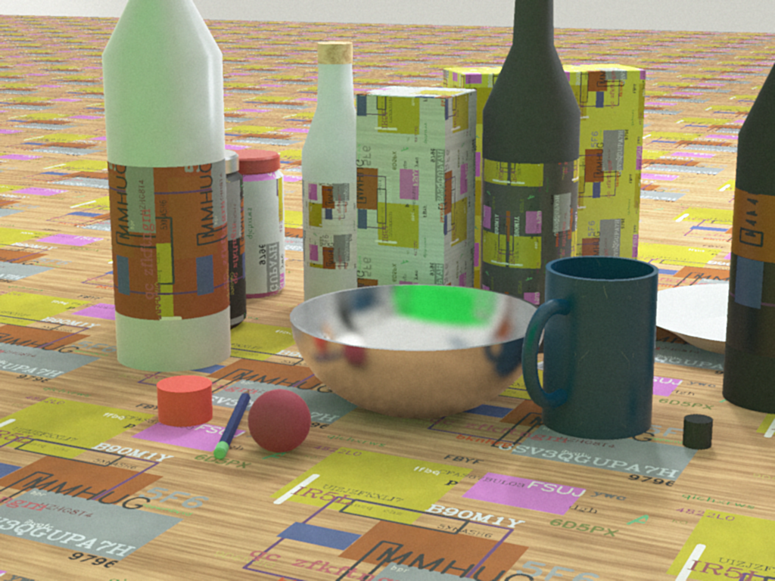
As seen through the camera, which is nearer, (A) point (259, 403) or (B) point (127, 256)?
(A) point (259, 403)

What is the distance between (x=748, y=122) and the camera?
35.97 inches

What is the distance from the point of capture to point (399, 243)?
1041 millimetres

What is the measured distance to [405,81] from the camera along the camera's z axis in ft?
10.880

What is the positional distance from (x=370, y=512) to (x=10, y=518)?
0.201m

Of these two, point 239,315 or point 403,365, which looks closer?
point 403,365

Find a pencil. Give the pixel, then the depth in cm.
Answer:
(231, 426), 88.5 cm

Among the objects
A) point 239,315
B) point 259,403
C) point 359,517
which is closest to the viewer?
point 359,517

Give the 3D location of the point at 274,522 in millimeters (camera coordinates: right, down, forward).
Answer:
(-63, 128, 754)

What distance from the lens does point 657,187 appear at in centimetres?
181.9

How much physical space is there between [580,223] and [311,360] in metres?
0.389

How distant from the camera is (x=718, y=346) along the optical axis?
1.051 m

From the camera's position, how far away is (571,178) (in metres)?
1.050

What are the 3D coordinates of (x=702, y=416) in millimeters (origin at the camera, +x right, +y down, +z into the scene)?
(201, 81, 871)

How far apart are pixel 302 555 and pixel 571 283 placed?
264 mm

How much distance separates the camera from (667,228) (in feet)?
5.088

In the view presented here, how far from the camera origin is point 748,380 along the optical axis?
935 millimetres

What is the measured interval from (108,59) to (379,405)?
1.064ft

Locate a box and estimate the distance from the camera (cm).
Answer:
(415, 186), 102.5 cm
